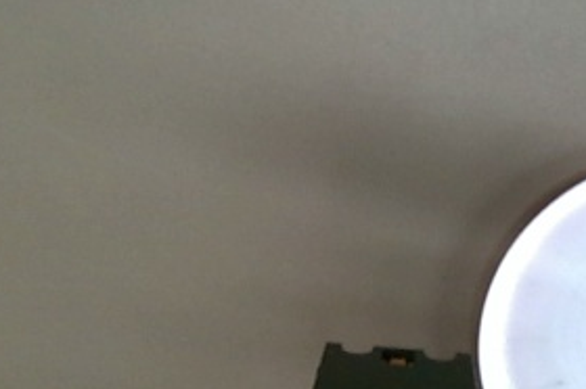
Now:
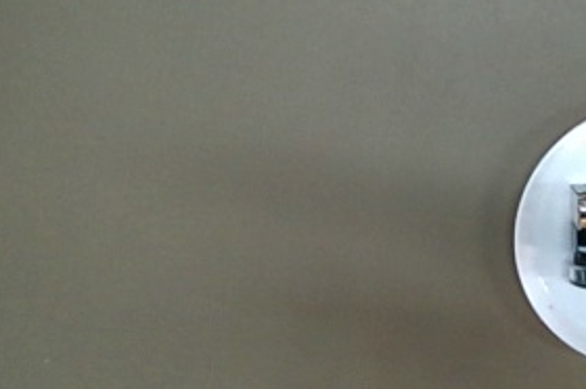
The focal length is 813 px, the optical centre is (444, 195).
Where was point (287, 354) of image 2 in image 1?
out of view
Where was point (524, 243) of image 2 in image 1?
[493, 338]
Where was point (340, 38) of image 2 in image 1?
[246, 25]
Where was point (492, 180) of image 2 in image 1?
[455, 244]
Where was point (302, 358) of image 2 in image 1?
out of view
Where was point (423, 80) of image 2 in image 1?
[364, 94]
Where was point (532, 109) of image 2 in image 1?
[519, 148]
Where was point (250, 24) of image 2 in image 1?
out of view
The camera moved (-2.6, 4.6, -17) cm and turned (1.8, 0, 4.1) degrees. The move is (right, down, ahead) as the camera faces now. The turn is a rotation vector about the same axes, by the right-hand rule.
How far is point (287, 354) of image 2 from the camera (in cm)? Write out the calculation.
In image 1: out of view, so can't triangulate
Depth: about 58.6 cm
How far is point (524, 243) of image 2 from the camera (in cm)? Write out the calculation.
In image 1: (493, 338)
Lens distortion: small
With the camera's turn undone = (493, 338) rotated by (-1.8, 0, -4.1) degrees = (504, 361)
Shift in y = 361 - 243 = 118 px
Pixels from centre = 361 - 195 = 166 px
Depth = (focal length * move down - pixels from centre * move ahead) / shift = (813 * 4.6 - 166 * (-17)) / 118 = (3739.8 - (-2822)) / 118 = 6561.8 / 118 = 55.6 cm
